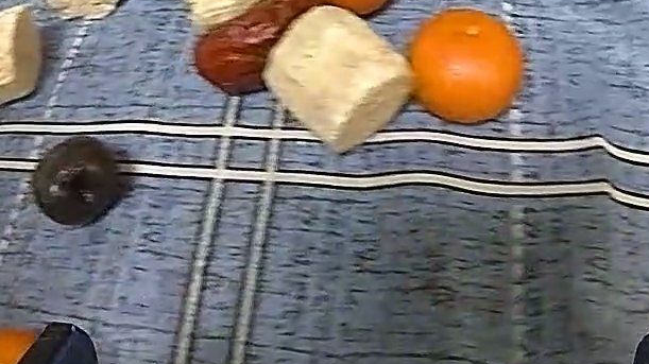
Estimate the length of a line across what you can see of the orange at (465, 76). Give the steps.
Physical span ≈ 3.2 cm
Edges: (465, 10), (465, 123)
Span in pixels = 123 - 10 = 113 px
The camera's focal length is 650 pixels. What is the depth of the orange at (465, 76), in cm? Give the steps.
Distance from the camera = focal length · physical span / span in pixels = 650 · 3.2 / 113 = 18.4 cm
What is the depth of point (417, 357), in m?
0.155
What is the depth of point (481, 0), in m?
0.219
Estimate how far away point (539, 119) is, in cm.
19.0
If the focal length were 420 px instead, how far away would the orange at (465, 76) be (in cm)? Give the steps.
Distance from the camera = focal length · physical span / span in pixels = 420 · 3.2 / 113 = 11.9 cm
